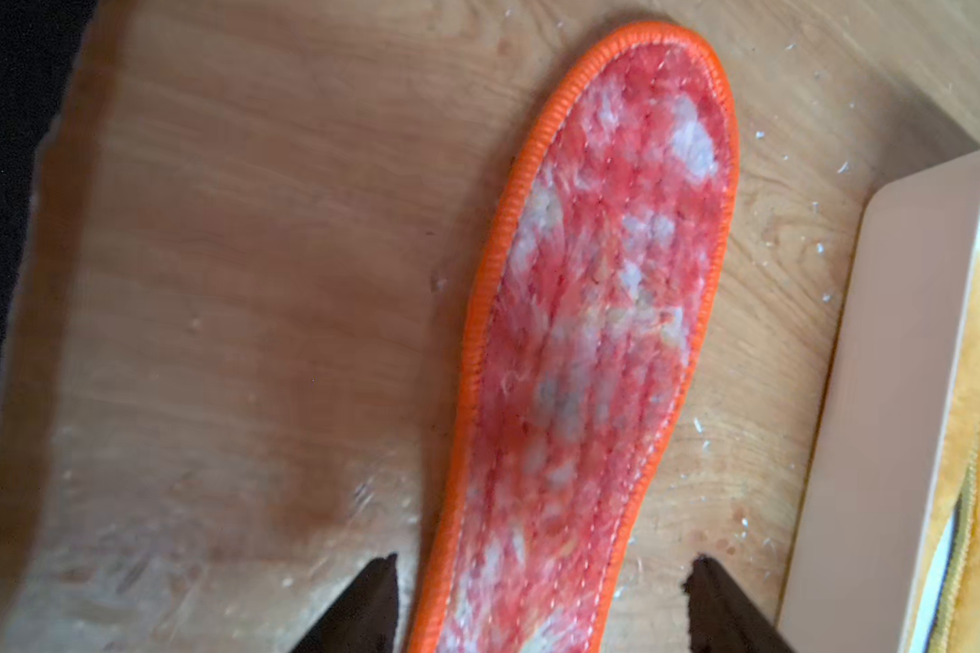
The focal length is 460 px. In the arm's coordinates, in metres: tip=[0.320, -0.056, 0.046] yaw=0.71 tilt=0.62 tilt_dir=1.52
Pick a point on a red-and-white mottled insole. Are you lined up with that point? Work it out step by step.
Red-and-white mottled insole: at (618, 243)
Going straight down, the gripper lands at: (495, 528)
Error right in the image ~ 0.037 m
Error up in the image ~ 0.069 m
Image right, in the arm's axes = (cos(yaw), sin(yaw)) = (cos(0.71), sin(0.71)) = (0.758, 0.652)
Image up, in the arm's axes = (-sin(yaw), cos(yaw)) = (-0.652, 0.758)
Move = error right * image right + error up * image up = 0.037 * (0.758, 0.652) + 0.069 * (-0.652, 0.758) = (-0.017, 0.076) m
New position = tip + move = (0.320, -0.056) + (-0.017, 0.076) = (0.303, 0.020) m
Length of the move = sqrt((-0.017)**2 + 0.076**2) = 0.078 m
Lined up (within 0.02 m)? 0.078 >= 0.02, so no
